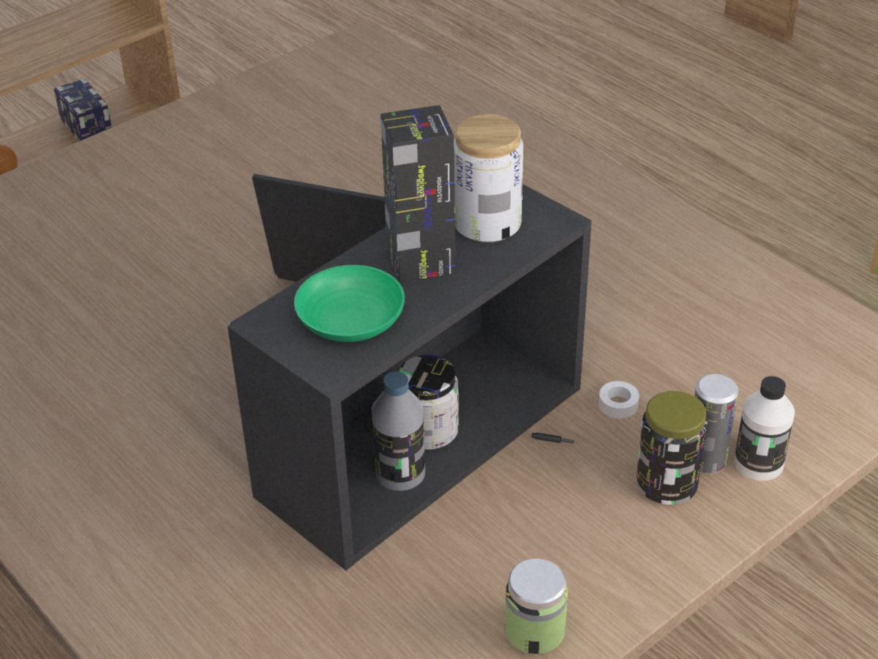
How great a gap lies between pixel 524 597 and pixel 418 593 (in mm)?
176

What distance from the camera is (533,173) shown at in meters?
2.366

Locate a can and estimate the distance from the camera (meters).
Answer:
[717, 418], 1.777 meters

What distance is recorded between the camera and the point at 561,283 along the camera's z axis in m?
1.863

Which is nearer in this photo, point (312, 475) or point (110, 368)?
point (312, 475)

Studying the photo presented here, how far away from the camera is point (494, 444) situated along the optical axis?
187.4cm

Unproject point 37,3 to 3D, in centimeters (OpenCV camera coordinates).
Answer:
(-120.4, -97.8, 427.6)

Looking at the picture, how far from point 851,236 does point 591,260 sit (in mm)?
1377

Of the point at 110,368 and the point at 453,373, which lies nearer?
the point at 453,373

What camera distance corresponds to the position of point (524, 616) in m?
1.593

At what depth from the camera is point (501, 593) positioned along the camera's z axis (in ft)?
5.598

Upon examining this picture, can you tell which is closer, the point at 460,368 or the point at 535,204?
the point at 535,204

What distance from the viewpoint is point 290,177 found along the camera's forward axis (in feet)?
7.770

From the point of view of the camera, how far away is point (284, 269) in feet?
7.028

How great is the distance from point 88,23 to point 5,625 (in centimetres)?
115.8

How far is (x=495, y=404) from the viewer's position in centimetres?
193.1

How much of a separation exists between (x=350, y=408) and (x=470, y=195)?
1.194 ft

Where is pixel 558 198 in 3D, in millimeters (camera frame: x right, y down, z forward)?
(194, -213, 2312)
